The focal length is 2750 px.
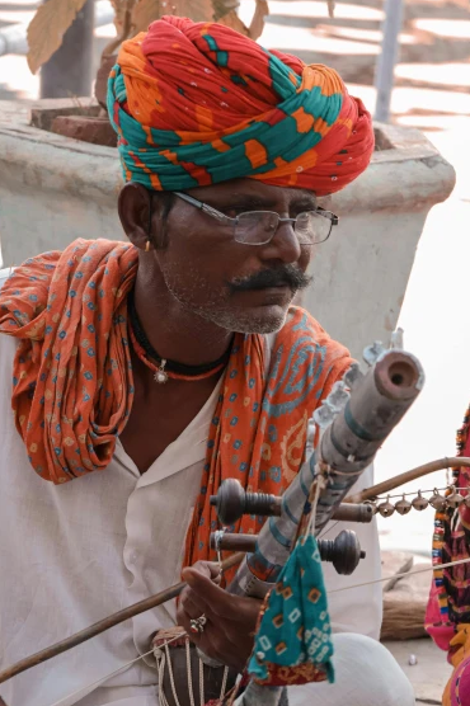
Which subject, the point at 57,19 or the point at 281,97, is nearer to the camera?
the point at 281,97

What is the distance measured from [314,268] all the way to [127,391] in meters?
2.96

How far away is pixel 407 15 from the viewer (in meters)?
22.7

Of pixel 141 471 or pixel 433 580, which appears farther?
pixel 433 580

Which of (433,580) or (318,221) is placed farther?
(433,580)

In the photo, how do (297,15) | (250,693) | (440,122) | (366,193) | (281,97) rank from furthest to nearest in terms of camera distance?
1. (297,15)
2. (440,122)
3. (366,193)
4. (281,97)
5. (250,693)

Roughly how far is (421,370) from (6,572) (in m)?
1.92

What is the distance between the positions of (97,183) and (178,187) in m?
2.60

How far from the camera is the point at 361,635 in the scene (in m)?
4.04

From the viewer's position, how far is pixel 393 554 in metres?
7.54

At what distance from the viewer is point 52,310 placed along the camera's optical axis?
14.5 feet

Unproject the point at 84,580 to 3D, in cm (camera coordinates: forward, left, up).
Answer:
(453, 25, -38)

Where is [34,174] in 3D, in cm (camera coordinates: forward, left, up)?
(707, 51, 46)

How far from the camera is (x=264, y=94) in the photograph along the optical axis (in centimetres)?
420

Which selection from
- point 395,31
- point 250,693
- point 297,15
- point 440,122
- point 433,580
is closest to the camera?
point 250,693

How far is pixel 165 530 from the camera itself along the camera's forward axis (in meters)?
4.50

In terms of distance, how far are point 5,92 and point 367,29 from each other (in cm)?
547

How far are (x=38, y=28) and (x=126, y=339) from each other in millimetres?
2924

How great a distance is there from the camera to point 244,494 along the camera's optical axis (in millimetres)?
3141

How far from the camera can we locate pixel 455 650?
5455mm

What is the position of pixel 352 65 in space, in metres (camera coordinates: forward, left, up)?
(18.66, -0.80, 1.95)

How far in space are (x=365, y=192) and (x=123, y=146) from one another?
2.74 metres

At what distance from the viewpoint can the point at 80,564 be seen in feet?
14.9
